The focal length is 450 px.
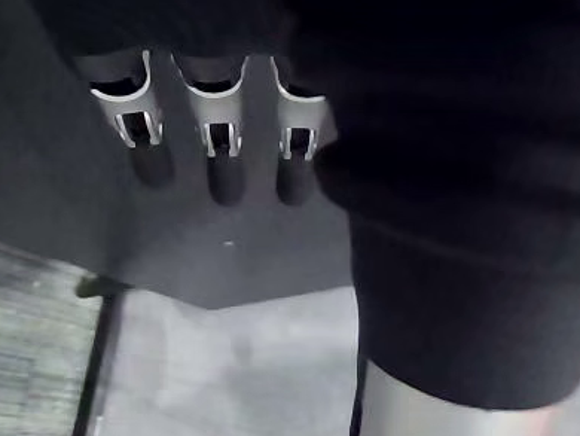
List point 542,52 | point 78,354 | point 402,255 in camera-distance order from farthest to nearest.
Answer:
point 78,354 → point 402,255 → point 542,52

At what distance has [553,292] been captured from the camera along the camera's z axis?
66 millimetres

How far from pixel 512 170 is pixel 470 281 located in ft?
0.060

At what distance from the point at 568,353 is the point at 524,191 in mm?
38

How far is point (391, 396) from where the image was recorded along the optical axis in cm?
8.9

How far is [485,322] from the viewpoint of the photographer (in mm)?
71

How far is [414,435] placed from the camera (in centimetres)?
8.8

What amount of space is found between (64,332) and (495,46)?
0.763m

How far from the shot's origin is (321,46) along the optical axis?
0.066 metres

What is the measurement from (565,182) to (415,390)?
0.047m

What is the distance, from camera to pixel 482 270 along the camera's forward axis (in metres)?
0.066

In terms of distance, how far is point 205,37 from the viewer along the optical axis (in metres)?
0.082

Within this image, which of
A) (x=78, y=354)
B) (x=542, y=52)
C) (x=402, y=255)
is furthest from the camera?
(x=78, y=354)

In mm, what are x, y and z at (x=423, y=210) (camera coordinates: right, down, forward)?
(20, -1, 66)

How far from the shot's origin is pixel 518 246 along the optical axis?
0.062 m

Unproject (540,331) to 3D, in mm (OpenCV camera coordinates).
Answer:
(41, 18, 70)

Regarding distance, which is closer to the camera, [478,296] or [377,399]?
[478,296]

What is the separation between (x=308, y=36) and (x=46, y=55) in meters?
0.192

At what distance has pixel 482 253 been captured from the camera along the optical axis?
0.210ft

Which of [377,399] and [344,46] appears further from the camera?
[377,399]

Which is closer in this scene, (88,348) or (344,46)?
(344,46)

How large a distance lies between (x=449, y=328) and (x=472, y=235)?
0.064 ft

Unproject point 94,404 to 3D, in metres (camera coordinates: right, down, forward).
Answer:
(-0.299, 0.286, 0.681)
